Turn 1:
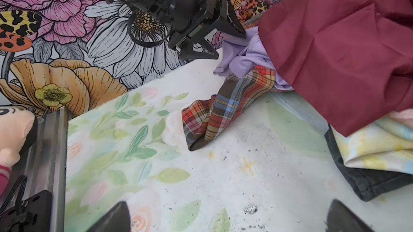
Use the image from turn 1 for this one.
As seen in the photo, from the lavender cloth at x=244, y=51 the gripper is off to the left.
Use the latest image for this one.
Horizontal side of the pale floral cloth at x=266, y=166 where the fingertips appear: left
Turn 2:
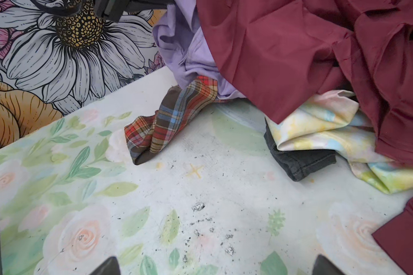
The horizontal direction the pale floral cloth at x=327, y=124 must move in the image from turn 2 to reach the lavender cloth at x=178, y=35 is left.
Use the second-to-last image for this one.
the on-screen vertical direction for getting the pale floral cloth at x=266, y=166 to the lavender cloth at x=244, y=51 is up
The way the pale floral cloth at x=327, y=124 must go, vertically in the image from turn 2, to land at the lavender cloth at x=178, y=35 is up.
